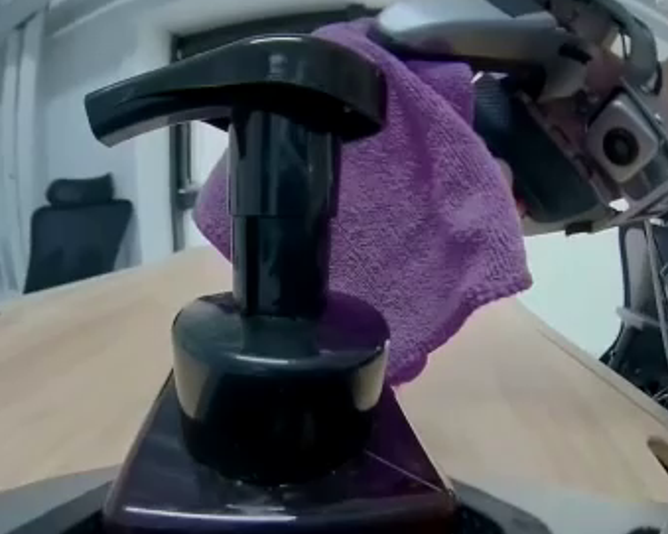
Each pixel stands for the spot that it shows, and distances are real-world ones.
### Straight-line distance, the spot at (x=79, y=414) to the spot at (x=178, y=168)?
155.1 centimetres.

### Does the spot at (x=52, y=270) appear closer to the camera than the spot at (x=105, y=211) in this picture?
Yes.

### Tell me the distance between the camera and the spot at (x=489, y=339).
31.4 centimetres.

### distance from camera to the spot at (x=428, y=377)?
22.7 centimetres.

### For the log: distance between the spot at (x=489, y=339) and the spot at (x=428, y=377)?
13.0 centimetres.

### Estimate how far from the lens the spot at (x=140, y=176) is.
117.4 centimetres.

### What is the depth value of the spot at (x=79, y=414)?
11.7 centimetres.

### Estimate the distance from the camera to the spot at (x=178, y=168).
139.3 centimetres.

